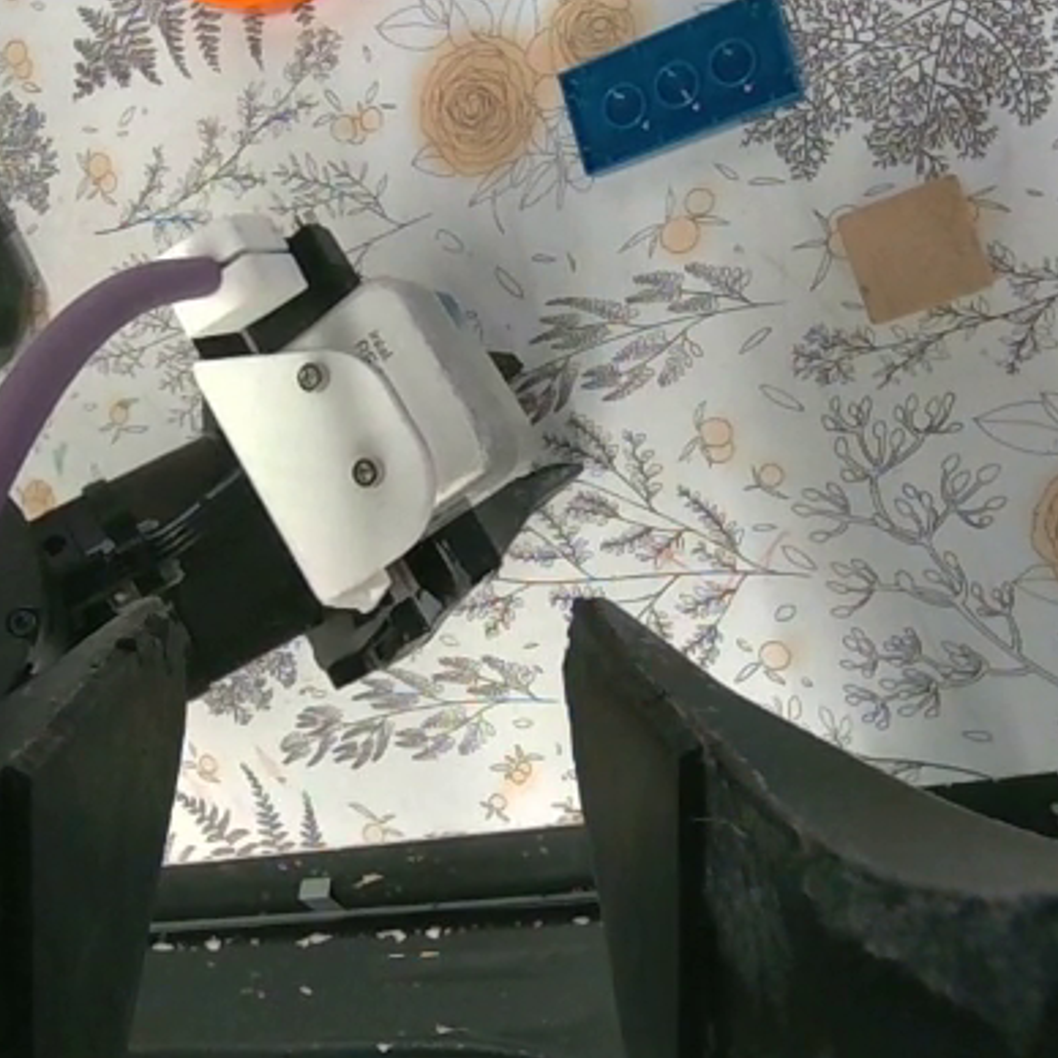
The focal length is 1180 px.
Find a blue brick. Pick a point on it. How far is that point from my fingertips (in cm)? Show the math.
Where the fingertips would meet: pixel (372, 619), depth ≈ 14.9 cm
Blue brick: pixel (710, 72), depth ≈ 33.1 cm
Ahead = object depth - fingertip depth = 33.1 - 14.9 = 18.2 cm
Right of the fingertips ≈ 9.4 cm
Down from the fingertips ≈ -13.2 cm
Straight-line distance = √(ahead² + right² + down²) = √(18.2² + 9.4² + (-13.2)²) = 24.4 cm
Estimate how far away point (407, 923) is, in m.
0.428
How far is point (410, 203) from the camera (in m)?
0.390
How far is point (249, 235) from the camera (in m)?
0.215
